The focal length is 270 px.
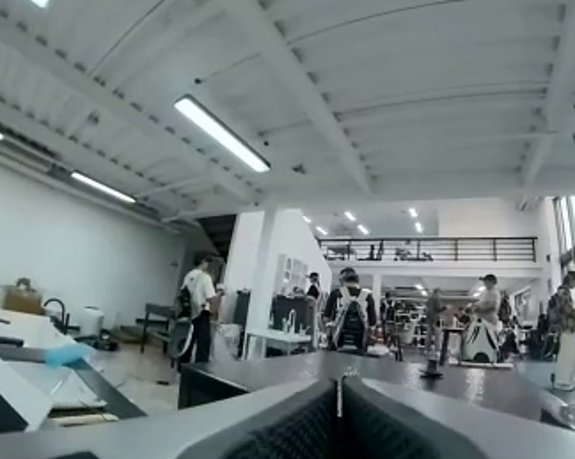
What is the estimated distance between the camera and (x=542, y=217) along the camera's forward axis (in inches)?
170.80

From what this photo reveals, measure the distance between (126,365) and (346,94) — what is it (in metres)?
4.51

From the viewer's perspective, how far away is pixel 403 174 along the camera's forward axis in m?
3.29

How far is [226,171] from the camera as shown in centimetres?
411.8

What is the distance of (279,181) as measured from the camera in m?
4.21

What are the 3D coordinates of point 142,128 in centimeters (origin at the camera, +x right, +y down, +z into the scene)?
(-182.7, -125.0, 316.2)

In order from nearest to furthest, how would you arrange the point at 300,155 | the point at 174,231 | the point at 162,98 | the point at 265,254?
the point at 162,98 < the point at 300,155 < the point at 265,254 < the point at 174,231

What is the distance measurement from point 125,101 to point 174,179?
1.98m

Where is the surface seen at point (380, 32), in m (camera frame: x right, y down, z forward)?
(0.615, -1.440, 1.618)

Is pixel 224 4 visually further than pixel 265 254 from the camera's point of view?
No

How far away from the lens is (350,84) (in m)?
2.15

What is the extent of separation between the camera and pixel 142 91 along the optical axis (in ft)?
8.81

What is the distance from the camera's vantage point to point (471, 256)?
4876 millimetres

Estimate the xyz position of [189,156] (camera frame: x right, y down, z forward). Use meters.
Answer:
(-1.377, -1.002, 3.668)

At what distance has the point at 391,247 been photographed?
539.6 centimetres

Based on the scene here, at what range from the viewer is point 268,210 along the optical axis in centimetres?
444.5

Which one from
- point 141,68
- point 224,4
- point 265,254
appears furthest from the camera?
point 265,254

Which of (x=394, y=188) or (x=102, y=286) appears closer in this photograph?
(x=394, y=188)

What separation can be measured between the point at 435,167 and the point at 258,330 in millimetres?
3415

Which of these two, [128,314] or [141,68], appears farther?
[128,314]

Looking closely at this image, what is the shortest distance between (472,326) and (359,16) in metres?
2.96

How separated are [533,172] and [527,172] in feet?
0.21

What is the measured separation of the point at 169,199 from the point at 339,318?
4158 millimetres
